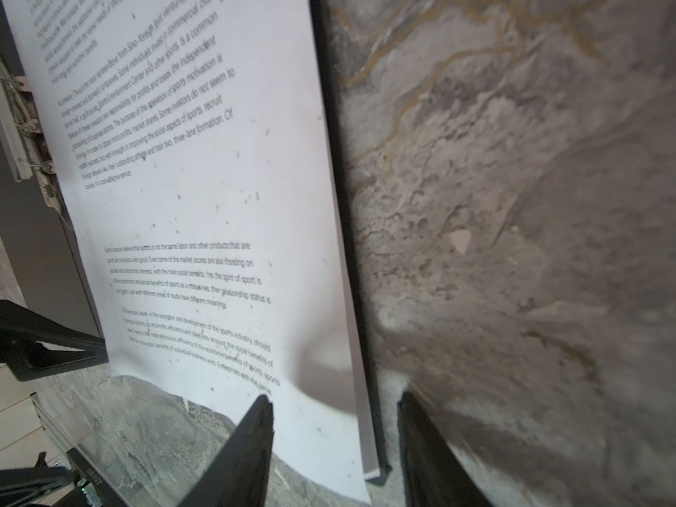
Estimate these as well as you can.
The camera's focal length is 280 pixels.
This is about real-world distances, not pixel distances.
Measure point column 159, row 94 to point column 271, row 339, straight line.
10.3 cm or so.

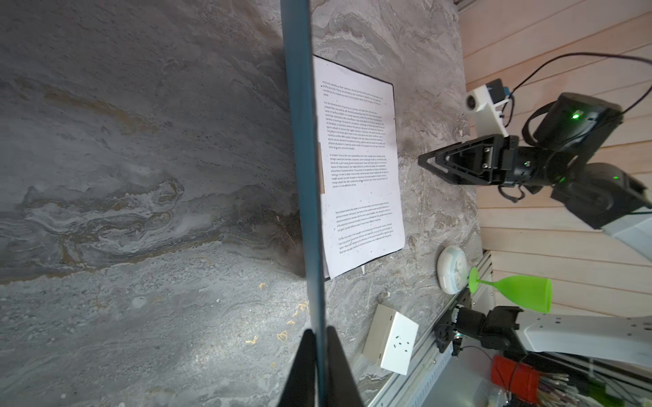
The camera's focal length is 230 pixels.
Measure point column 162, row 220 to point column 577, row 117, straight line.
50.5 cm or so.

